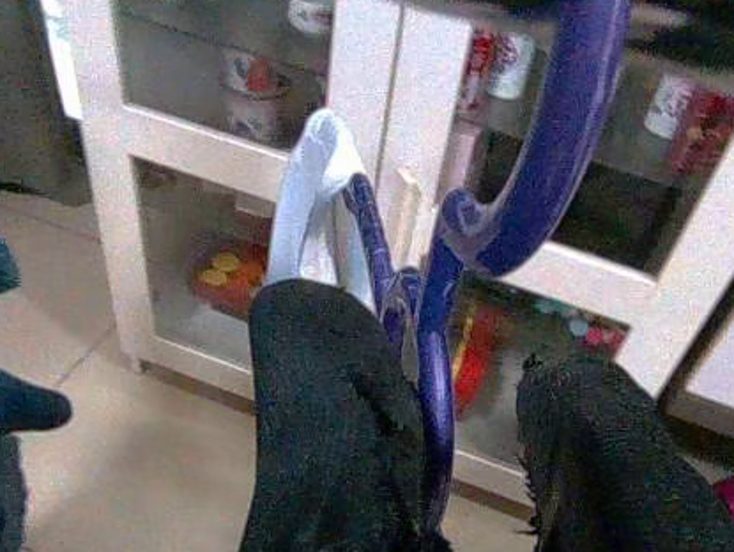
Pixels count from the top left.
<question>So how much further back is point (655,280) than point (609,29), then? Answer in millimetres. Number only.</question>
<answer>629</answer>
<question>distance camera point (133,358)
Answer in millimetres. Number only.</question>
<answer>1163</answer>
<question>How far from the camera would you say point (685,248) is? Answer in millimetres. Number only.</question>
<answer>658</answer>
